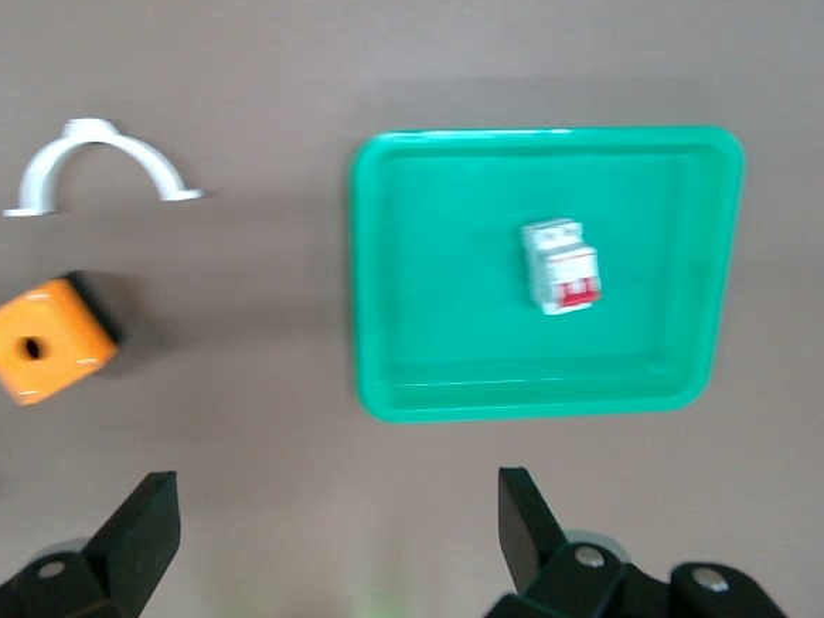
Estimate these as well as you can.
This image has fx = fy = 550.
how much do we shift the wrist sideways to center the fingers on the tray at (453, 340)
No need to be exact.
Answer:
right 9cm
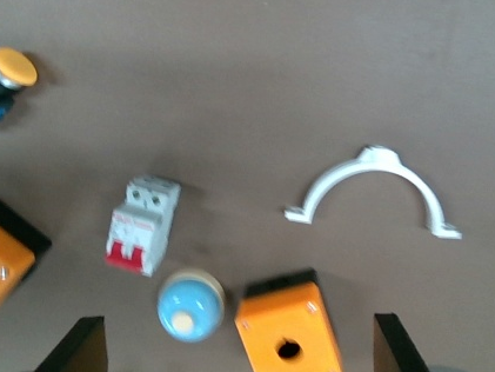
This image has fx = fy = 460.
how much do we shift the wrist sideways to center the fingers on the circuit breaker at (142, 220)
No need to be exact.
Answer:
left 9cm
